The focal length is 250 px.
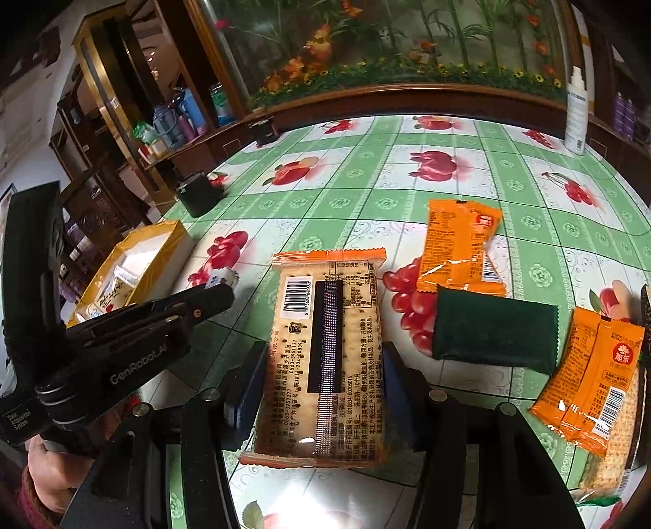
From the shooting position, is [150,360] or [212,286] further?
[212,286]

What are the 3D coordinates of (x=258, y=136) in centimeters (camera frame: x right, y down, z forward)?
(-14.8, -34.2, 50.7)

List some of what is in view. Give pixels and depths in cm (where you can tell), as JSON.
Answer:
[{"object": "long clear cracker packet", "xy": [325, 354]}, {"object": "orange snack packet", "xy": [459, 249], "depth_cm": 15.6}, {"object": "dark green pouch", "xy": [493, 335], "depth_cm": 12.3}]

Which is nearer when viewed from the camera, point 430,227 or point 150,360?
point 150,360

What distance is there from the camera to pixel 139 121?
127.2 cm

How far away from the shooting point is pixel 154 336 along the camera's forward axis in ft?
0.293

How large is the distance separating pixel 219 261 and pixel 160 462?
232mm

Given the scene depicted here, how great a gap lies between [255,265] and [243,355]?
94 mm

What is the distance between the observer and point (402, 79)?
814 mm

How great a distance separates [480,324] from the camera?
13.0cm

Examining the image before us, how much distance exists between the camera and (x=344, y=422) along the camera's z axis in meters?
0.090

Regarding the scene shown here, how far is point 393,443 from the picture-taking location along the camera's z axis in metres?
0.109

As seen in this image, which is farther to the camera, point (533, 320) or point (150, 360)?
point (533, 320)

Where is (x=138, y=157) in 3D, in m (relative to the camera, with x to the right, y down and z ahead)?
(-1.557, -1.043, 1.499)

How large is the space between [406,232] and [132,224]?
3.947m

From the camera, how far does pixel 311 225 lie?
0.250 m

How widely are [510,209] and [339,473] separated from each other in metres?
0.264

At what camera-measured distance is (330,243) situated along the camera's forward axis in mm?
223
